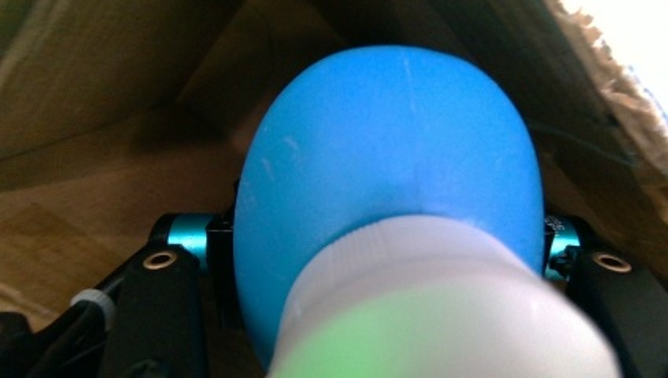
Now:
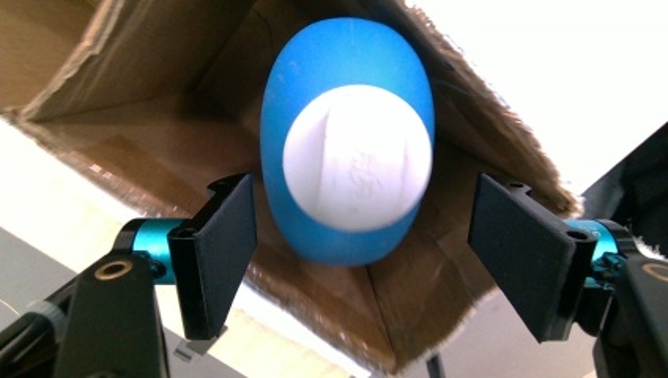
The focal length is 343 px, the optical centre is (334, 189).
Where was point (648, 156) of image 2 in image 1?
out of view
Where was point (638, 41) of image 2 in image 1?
out of view
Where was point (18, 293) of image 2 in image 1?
out of view
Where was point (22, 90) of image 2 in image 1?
out of view
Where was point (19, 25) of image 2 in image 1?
out of view
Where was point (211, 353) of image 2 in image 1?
out of view
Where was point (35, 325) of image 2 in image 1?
on the gripper
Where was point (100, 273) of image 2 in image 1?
on the gripper
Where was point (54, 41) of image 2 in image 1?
out of view
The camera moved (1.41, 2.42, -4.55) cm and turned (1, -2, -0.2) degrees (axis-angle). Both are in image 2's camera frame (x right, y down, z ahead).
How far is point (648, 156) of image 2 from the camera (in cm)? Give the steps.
In image 1: out of view, so can't triangulate
Estimated depth ≈ 37.5 cm
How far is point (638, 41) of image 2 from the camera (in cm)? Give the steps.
In image 1: out of view, so can't triangulate
Estimated depth ≈ 25.7 cm
